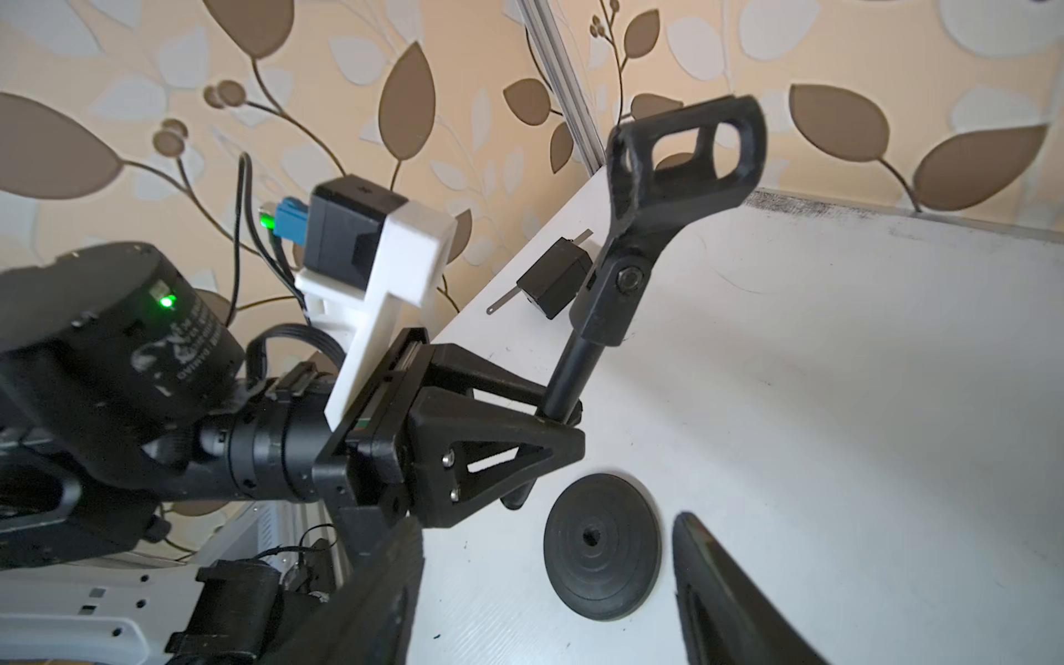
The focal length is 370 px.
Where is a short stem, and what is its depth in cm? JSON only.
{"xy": [881, 160], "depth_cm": 38.6}
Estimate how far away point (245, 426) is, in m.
0.180
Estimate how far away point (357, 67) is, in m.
0.518
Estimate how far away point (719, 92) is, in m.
0.468
